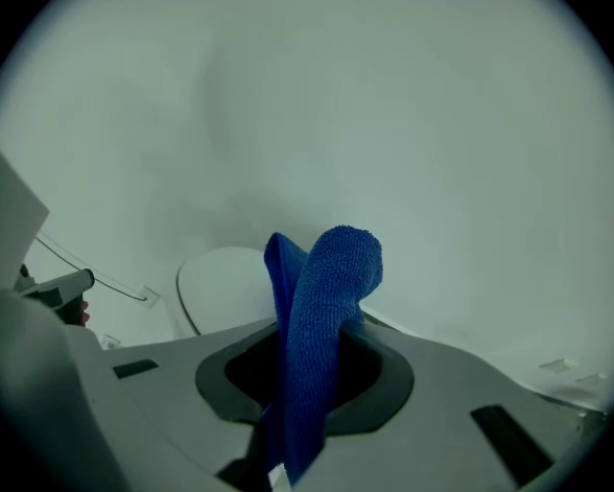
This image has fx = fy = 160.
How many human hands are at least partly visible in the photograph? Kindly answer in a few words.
One hand, partly visible.
How far does the camera sit from the point at (376,187)? In meters, please. Roughly is fine.
0.23 m.
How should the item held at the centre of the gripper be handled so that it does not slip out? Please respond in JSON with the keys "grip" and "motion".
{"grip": "Pinch several folded layers firmly, as the material is soft and will compress", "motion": "Move smoothly and keep the loose ends from catching on nearby surfaces"}
depth of the point at (186,179)
In meters, please. Roughly is fine.
0.48 m.
Could you estimate how far the blue cloth located at (324,312) is from the camera? In meters, please. Roughly is fine.
0.08 m.
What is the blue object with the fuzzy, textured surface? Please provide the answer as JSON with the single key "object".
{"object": "cloth"}
